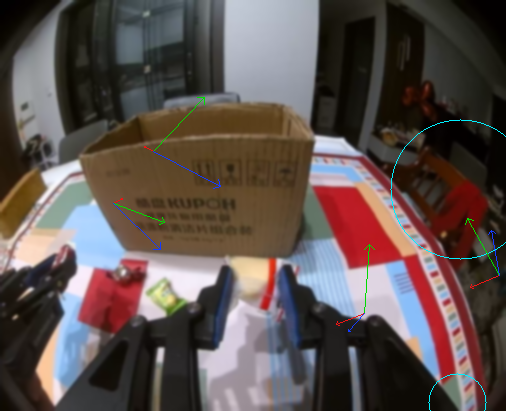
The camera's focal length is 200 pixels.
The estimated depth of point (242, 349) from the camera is 15.4 centimeters.
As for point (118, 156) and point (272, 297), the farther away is point (118, 156).
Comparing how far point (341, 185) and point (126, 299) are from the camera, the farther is point (341, 185).
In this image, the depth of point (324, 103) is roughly 276.4 centimeters.
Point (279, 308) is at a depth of 10.6 centimeters.
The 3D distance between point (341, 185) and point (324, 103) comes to 320.0 centimeters.
